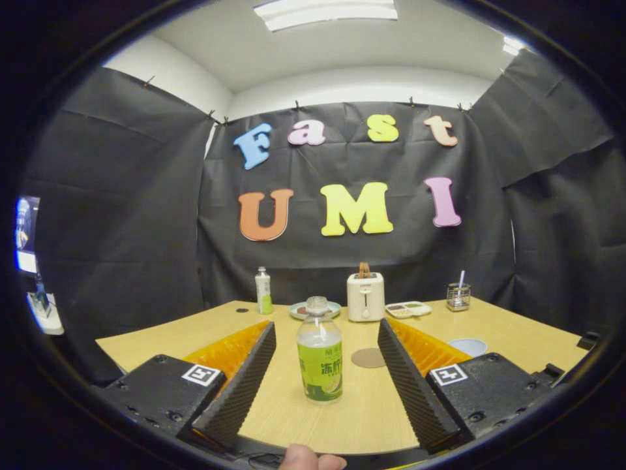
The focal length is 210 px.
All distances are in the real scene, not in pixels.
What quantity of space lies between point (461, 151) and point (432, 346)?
122.1 cm

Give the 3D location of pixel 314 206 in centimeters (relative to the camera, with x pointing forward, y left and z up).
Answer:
(100.3, -0.7, 15.6)

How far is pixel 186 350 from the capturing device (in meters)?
0.36

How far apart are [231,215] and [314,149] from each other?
601 millimetres

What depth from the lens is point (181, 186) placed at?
0.92m

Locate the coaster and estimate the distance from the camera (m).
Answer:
(368, 358), 0.364 m

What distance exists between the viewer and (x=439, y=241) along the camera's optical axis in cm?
84.0

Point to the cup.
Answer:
(467, 346)

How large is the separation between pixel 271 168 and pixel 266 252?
1.711 ft

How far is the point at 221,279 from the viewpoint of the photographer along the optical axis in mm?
1020

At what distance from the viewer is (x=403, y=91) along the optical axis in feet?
3.43

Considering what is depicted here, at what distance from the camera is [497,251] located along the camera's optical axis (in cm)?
74.9

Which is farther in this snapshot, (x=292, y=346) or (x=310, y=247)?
(x=310, y=247)

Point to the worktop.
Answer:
(357, 411)

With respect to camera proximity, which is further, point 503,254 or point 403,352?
point 503,254

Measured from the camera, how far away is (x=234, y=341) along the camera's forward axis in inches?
4.29

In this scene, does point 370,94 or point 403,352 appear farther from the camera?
point 370,94

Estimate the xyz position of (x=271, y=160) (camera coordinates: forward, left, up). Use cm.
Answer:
(109.3, 23.5, 47.3)

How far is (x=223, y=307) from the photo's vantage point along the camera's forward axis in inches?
32.08

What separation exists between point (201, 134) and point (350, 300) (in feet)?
4.29

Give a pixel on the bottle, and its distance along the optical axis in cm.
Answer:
(319, 358), 20.9 cm
